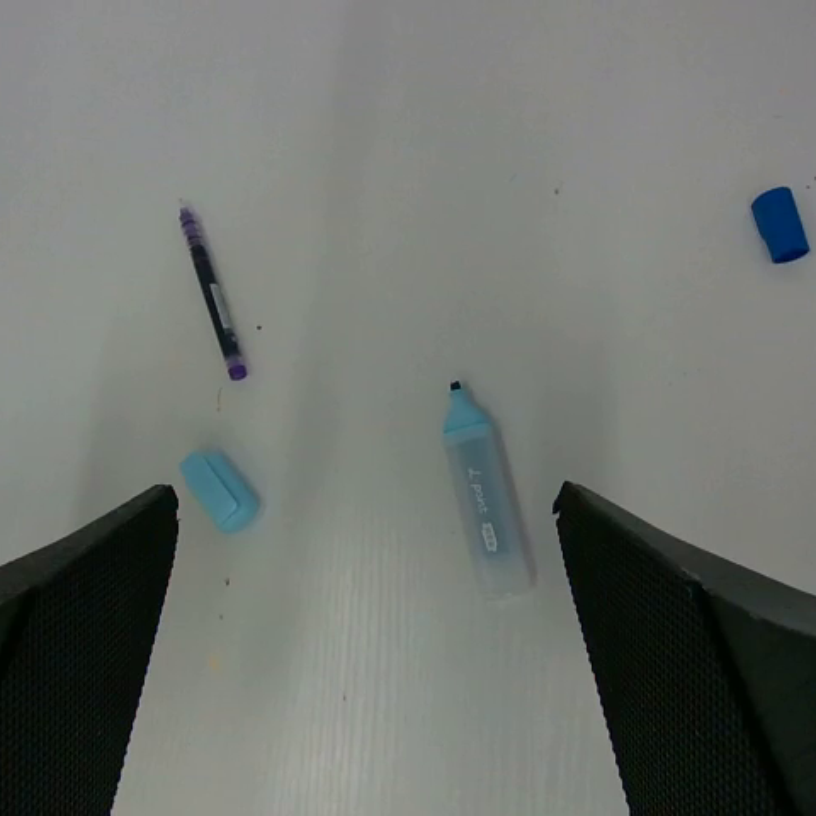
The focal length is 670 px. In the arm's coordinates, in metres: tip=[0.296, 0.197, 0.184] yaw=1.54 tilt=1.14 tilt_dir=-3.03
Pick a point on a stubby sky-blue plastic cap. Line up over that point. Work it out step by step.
Stubby sky-blue plastic cap: pixel (215, 483)
Going straight down, the gripper lands at: (474, 543)
Gap right in the image ≈ -0.129 m
Gap up in the image ≈ 0.033 m
Image right, in the arm's axes = (cos(yaw), sin(yaw)) = (cos(1.54), sin(1.54)) = (0.031, 1.000)
Image up, in the arm's axes = (-sin(yaw), cos(yaw)) = (-1.000, 0.031)
Move = gap right · image right + gap up · image up = -0.129 · (0.031, 1.000) + 0.033 · (-1.000, 0.031) = (-0.037, -0.128) m
Goal = tip + move = (0.296, 0.197) + (-0.037, -0.128) = (0.259, 0.069) m
Length of the move = √((-0.037)² + (-0.128)²) = 0.133 m
Already lined up (within 0.02 m)? 0.133 ≥ 0.02, so no
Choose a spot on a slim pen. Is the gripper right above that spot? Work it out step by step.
Slim pen: pixel (192, 230)
Going straight down, the gripper lands at: (474, 543)
Gap right in the image ≈ -0.157 m
Gap up in the image ≈ 0.184 m
Image right, in the arm's axes = (cos(yaw), sin(yaw)) = (cos(1.54), sin(1.54)) = (0.031, 1.000)
Image up, in the arm's axes = (-sin(yaw), cos(yaw)) = (-1.000, 0.031)
Move = gap right · image right + gap up · image up = -0.157 · (0.031, 1.000) + 0.184 · (-1.000, 0.031) = (-0.189, -0.151) m
Goal = tip + move = (0.296, 0.197) + (-0.189, -0.151) = (0.107, 0.046) m
Length of the move = √((-0.189)² + (-0.151)²) = 0.242 m
Lined up (within 0.02 m)? 0.242 ≥ 0.02, so no
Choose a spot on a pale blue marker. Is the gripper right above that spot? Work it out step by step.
Pale blue marker: pixel (483, 488)
Going straight down, the gripper lands at: (474, 543)
Gap right in the image ≈ 0.006 m
Gap up in the image ≈ 0.024 m
Image right, in the arm's axes = (cos(yaw), sin(yaw)) = (cos(1.54), sin(1.54)) = (0.031, 1.000)
Image up, in the arm's axes = (-sin(yaw), cos(yaw)) = (-1.000, 0.031)
Move = gap right · image right + gap up · image up = 0.006 · (0.031, 1.000) + 0.024 · (-1.000, 0.031) = (-0.024, 0.007) m
Goal = tip + move = (0.296, 0.197) + (-0.024, 0.007) = (0.272, 0.204) m
Length of the move = √((-0.024)² + 0.007²) = 0.025 m
Lined up (within 0.02 m)? 0.025 ≥ 0.02, so no
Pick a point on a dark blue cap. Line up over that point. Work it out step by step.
Dark blue cap: pixel (774, 208)
Going straight down, the gripper lands at: (474, 543)
Gap right in the image ≈ 0.143 m
Gap up in the image ≈ 0.143 m
Image right, in the arm's axes = (cos(yaw), sin(yaw)) = (cos(1.54), sin(1.54)) = (0.031, 1.000)
Image up, in the arm's axes = (-sin(yaw), cos(yaw)) = (-1.000, 0.031)
Move = gap right · image right + gap up · image up = 0.143 · (0.031, 1.000) + 0.143 · (-1.000, 0.031) = (-0.139, 0.147) m
Goal = tip + move = (0.296, 0.197) + (-0.139, 0.147) = (0.157, 0.344) m
Length of the move = √((-0.139)² + 0.147²) = 0.202 m
Already lined up (within 0.02 m)? 0.202 ≥ 0.02, so no
